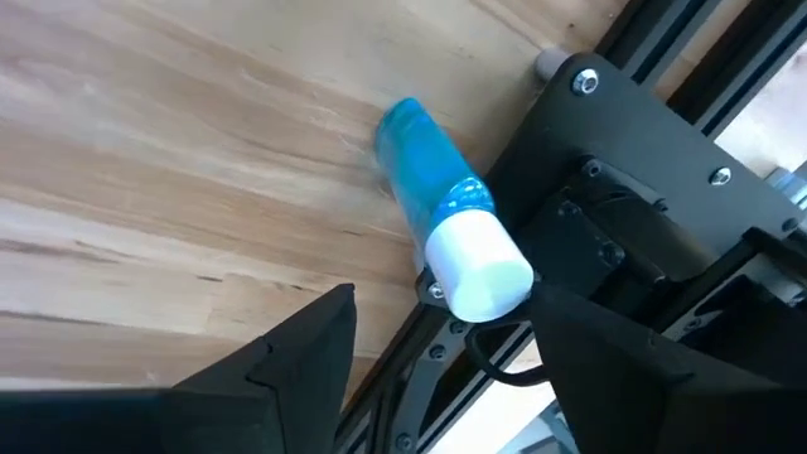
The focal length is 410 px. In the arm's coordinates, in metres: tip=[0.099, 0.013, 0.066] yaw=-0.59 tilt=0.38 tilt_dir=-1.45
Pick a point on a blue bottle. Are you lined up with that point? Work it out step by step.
Blue bottle: pixel (449, 240)
Spot straight below the gripper: (449, 294)
Offset right in the image: about 0.001 m
Offset up in the image: about 0.014 m
Image right, in the arm's axes = (cos(yaw), sin(yaw)) = (cos(-0.59), sin(-0.59)) = (0.831, -0.556)
Image up, in the arm's axes = (-sin(yaw), cos(yaw)) = (0.556, 0.831)
Move = offset right * image right + offset up * image up = 0.001 * (0.831, -0.556) + 0.014 * (0.556, 0.831) = (0.009, 0.011) m
New position = tip + move = (0.099, 0.013) + (0.009, 0.011) = (0.108, 0.024) m
Distance to move = sqrt(0.009^2 + 0.011^2) = 0.014 m
Lined up (within 0.02 m)? 0.014 < 0.02, so yes
